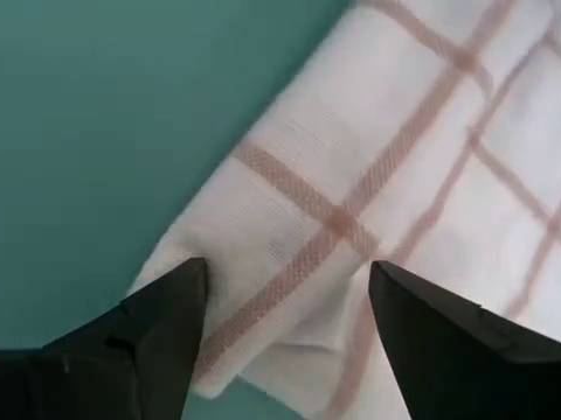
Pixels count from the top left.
nearer the camera, pixel (415, 284) or pixel (54, 85): pixel (415, 284)
pixel (187, 103) observed depth: 12.7 cm
pixel (203, 362) vs pixel (427, 306) farther: pixel (203, 362)
